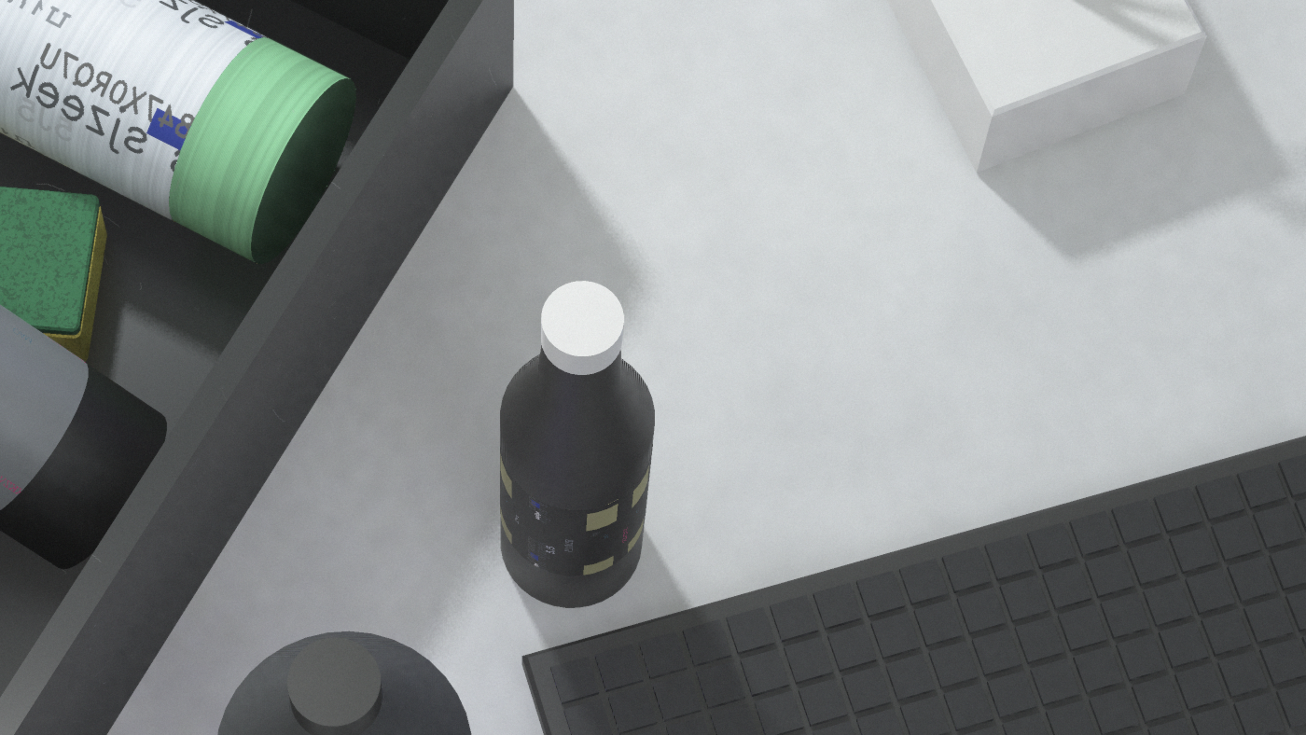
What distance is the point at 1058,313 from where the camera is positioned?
1.532m

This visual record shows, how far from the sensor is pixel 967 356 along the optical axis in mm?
1522

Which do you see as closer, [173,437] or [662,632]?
[173,437]

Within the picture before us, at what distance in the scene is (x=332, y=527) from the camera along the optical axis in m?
1.479

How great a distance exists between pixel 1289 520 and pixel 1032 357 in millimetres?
132

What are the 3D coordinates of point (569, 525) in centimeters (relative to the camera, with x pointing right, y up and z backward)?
(-3.3, -6.2, -137.9)

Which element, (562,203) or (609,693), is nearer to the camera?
(609,693)

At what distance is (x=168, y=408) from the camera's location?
149.4 cm

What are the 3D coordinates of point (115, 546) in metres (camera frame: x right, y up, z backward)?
(-0.206, -0.069, -1.345)

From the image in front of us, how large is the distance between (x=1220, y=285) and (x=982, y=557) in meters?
0.175

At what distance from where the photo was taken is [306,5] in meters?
1.570

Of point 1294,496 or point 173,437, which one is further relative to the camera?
point 1294,496

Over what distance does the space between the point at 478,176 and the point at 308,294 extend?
6.36 inches

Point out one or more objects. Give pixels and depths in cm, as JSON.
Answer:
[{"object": "bottle", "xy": [576, 455], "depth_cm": 132.8}]

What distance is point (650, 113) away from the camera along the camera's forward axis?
5.126 ft

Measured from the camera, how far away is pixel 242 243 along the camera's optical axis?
4.831ft

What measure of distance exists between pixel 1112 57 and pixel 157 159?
412mm

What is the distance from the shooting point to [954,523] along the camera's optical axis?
1491mm
